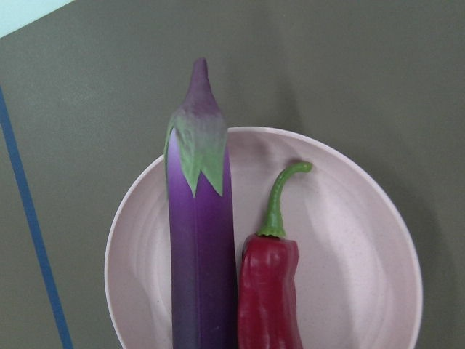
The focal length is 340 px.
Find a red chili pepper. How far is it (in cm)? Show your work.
Location: (269, 298)
Opposite edges: (242, 253), (297, 256)
Apparent span = √((297 - 242)² + (256 - 253)²) = 55 px
Real span ≈ 3.5 cm
Distance from the camera = focal length × real span / apparent span = 340 × 3.5 / 55 = 21.6 cm
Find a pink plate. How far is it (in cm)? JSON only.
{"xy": [349, 254], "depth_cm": 22.5}
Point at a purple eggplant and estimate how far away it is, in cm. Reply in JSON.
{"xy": [195, 254], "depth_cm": 19.2}
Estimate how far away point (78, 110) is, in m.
0.277
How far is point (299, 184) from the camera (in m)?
0.231
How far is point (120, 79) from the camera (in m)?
0.268
